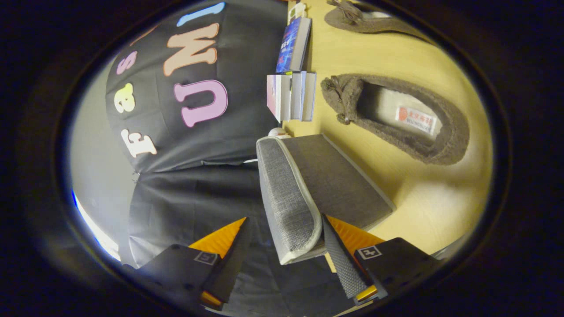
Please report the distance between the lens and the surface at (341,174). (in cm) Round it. 24 cm.
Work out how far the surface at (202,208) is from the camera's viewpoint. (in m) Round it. 0.67 m.
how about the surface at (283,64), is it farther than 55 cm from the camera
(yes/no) No.
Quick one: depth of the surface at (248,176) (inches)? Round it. 35 in.
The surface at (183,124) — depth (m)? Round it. 0.70 m.
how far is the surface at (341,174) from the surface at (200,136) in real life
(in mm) 887 mm.
